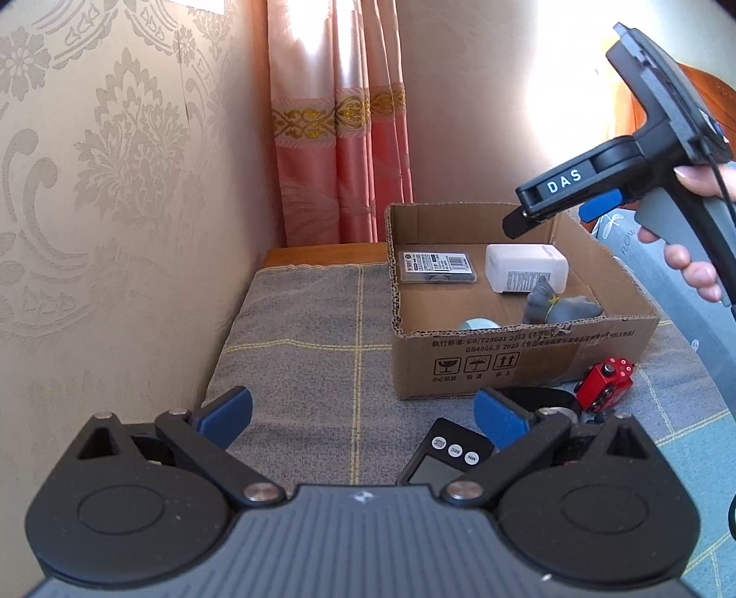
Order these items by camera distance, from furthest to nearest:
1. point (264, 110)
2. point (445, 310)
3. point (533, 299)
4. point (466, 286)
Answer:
point (264, 110) > point (466, 286) > point (445, 310) > point (533, 299)

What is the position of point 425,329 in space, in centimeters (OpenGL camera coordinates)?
(5.4, -2.8, -32.5)

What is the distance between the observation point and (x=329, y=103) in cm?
44.4

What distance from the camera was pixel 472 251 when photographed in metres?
0.45

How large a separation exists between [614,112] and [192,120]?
1118 mm

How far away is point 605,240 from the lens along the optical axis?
2.943 ft

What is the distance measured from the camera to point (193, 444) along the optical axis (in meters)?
0.07

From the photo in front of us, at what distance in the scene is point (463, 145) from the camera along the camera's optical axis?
1012 mm

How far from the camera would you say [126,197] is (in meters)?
0.20

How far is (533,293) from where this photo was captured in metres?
0.30

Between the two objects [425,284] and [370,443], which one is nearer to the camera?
[370,443]

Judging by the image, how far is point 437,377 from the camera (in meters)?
0.26

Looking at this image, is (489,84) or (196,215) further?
(489,84)

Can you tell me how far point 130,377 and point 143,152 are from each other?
0.17 meters

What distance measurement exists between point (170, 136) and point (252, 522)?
311mm

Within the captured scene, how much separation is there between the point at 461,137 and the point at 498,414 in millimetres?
1078

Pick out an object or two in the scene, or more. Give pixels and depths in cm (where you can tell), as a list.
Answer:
- black digital scale (448, 456): 22.9 cm
- red toy (604, 384): 22.2 cm
- open cardboard box (520, 359): 25.1 cm
- clear plastic case (437, 267)
- white plastic jar (527, 267): 33.5 cm

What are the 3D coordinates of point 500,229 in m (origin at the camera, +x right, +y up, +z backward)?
(0.184, 0.097, -0.450)
